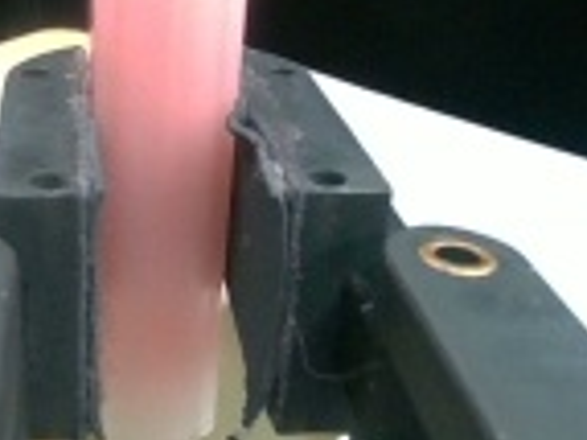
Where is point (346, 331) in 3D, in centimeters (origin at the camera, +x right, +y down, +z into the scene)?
(0.5, 1.1, 9.1)

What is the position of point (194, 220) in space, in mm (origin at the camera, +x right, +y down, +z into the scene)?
(-11, 0, 100)

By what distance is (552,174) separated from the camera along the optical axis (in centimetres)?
46.2

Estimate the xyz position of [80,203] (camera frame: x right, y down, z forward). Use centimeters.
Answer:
(-2.0, -0.2, 8.2)

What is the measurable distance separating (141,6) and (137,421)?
0.051 metres

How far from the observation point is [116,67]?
9.1cm

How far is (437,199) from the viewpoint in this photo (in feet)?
1.359

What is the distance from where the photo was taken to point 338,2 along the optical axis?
0.932m

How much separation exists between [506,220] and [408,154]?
64mm

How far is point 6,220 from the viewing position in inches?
3.18

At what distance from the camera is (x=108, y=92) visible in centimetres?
9.3

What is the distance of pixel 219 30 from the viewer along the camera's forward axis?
92 millimetres

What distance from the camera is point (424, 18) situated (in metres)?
0.892

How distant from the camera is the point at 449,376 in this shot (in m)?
0.069

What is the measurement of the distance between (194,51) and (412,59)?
0.840 metres

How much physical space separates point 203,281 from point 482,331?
4.0cm

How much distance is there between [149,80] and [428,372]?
0.041 meters

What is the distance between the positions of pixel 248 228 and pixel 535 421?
0.040m
